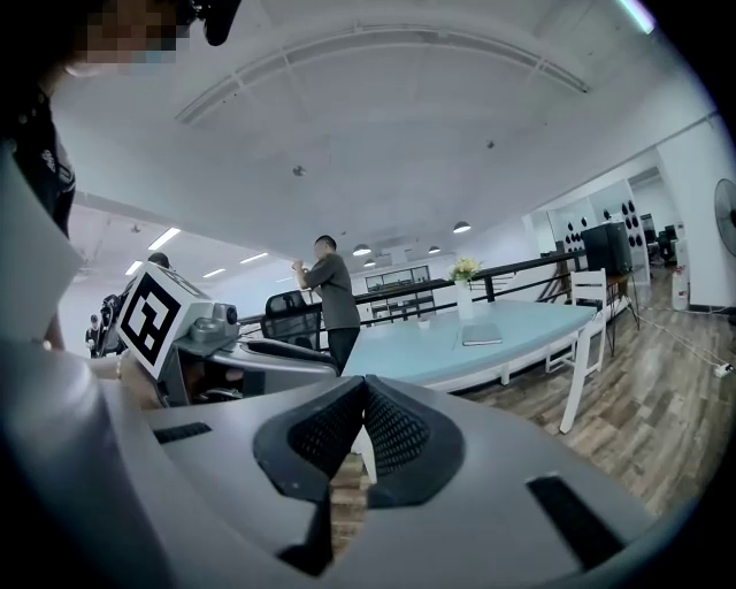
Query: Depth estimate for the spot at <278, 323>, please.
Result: 50 inches.
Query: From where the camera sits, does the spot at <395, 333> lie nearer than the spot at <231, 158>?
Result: Yes.
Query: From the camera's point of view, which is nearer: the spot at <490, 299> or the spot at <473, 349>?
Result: The spot at <473, 349>.
